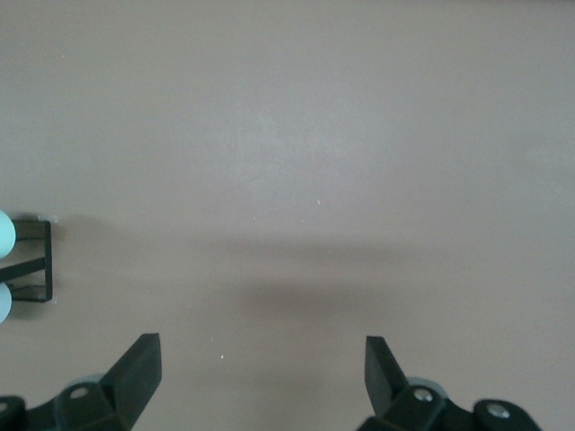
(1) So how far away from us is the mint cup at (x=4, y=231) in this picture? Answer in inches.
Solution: Estimated at 18.1 inches.
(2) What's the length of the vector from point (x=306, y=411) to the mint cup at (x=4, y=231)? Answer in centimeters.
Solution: The distance is about 52.6 centimeters.
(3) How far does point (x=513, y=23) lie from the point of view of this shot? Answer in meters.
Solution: Depth: 0.514 meters.
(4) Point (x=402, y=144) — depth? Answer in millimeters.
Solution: About 534 millimeters.
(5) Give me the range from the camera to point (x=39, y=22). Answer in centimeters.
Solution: Roughly 52.2 centimeters.
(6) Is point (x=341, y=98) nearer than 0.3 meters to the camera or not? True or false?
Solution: False
